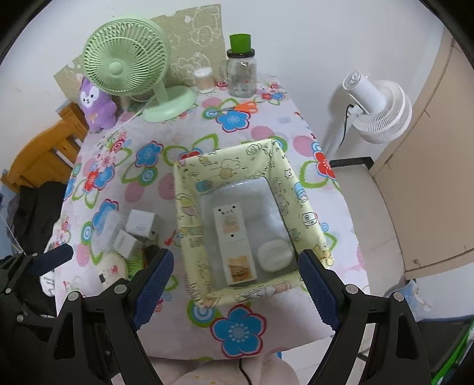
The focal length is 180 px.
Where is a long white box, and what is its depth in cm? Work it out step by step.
Pixel: (234, 243)
Edge pixels: (224, 205), (242, 283)
Size in pixels = √((242 − 224)² + (283 − 205)²) = 80 px
Physical size ≈ 12.1 cm
Distance from the camera = focal length × physical size ÷ size in pixels = 180 × 12.1 ÷ 80 = 27.2 cm
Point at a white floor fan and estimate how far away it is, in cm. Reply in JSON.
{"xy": [376, 110], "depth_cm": 44.0}
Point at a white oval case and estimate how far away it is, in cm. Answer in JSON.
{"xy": [275, 255], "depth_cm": 25.2}
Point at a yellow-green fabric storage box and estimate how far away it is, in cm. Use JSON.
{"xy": [190, 207], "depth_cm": 24.6}
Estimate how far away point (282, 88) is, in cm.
47.4
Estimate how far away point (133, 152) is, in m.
0.40
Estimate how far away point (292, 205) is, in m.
0.24
